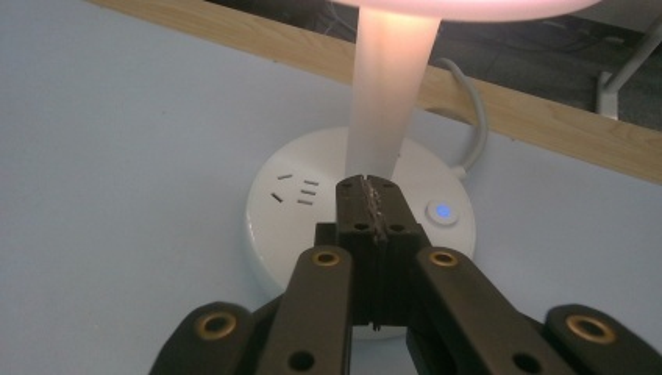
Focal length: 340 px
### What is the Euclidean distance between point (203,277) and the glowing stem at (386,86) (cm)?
~13.2 centimeters

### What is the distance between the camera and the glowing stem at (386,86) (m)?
~0.103 meters

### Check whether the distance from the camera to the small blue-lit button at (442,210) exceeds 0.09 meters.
yes

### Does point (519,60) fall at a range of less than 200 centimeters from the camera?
yes

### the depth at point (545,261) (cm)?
~19.1 centimeters

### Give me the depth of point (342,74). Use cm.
~30.9 centimeters

